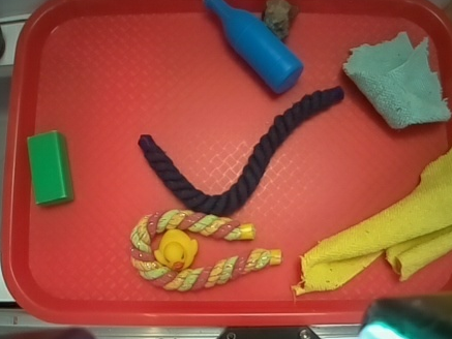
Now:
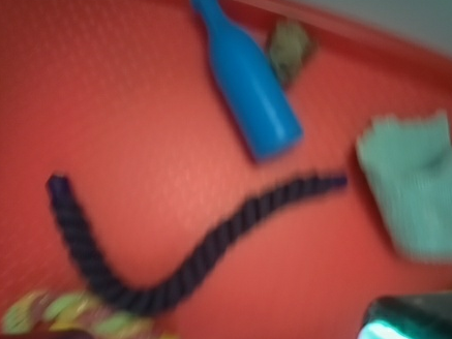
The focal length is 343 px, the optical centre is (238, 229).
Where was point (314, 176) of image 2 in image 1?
[319, 94]
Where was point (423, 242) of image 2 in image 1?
[410, 116]
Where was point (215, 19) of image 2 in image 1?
[223, 8]
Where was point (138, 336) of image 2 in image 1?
[225, 226]
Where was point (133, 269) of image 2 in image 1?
[210, 186]
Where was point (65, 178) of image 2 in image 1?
[149, 135]
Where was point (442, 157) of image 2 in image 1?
[408, 59]
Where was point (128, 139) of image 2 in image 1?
[185, 102]
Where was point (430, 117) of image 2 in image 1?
[394, 38]
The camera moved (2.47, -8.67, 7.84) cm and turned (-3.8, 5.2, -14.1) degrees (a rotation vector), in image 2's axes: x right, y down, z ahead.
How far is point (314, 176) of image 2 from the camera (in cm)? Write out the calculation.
Match in image 1: (319, 94)
Lens distortion: small
Corrected for the turn = (319, 94) rotated by (3.8, -5.2, 14.1) degrees = (322, 91)
Shift in y = 91 - 176 = -85 px
Pixels from centre = 91 - 229 = -138 px
Depth = (focal length * move down - pixels from centre * move ahead) / shift = (343 * (-8.67) - (-138) * 7.84) / (-85) = (-2973.81 - (-1081.92)) / (-85) = -1891.89 / (-85) = 22.3 cm
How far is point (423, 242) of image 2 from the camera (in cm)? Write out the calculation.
Match in image 1: (410, 116)
Lens distortion: too large to triangulate
Depth ≈ 21.0 cm
